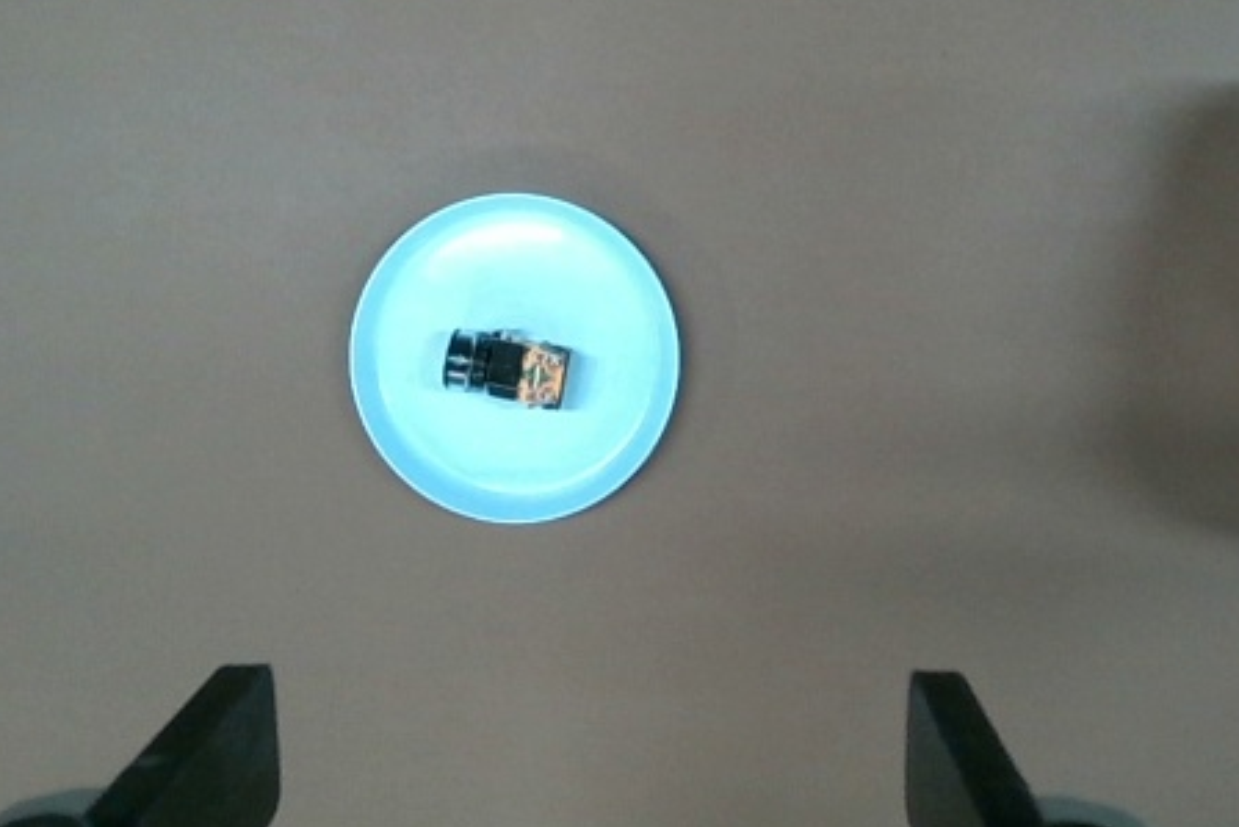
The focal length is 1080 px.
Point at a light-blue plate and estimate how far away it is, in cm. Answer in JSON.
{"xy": [524, 264], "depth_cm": 61.4}
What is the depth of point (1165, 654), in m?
0.618
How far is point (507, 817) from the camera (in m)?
0.635
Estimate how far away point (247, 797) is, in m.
0.142
